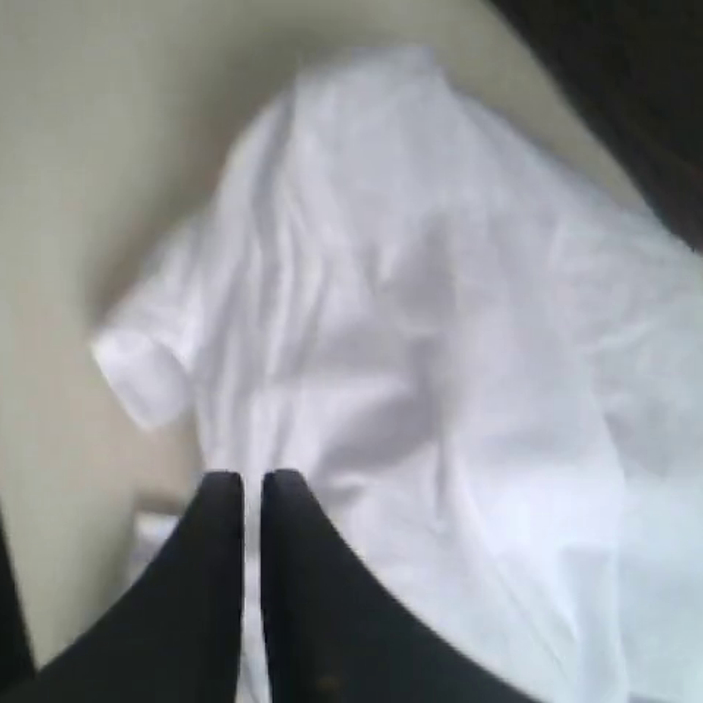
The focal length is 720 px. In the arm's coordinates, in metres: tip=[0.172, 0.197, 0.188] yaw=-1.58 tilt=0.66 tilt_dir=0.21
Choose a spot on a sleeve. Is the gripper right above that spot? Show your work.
Sleeve: pixel (147, 347)
Where the gripper would land: (313, 536)
Error right in the picture ≈ -0.074 m
Error up in the picture ≈ 0.081 m
Picture right, in the arm's axes = (cos(yaw), sin(yaw)) = (cos(-1.58), sin(-1.58)) = (-0.009, -1.000)
Picture up, in the arm's axes = (-sin(yaw), cos(yaw)) = (1.000, -0.009)
Move = error right × picture right + error up × picture up = -0.074 × (-0.009, -1.000) + 0.081 × (1.000, -0.009) = (0.082, 0.073) m
Target = tip + move = (0.172, 0.197) + (0.082, 0.073) = (0.254, 0.270) m
Length of the move = √(0.082² + 0.073²) = 0.110 m
Lined up (within 0.02 m)? 0.110 ≥ 0.02, so no
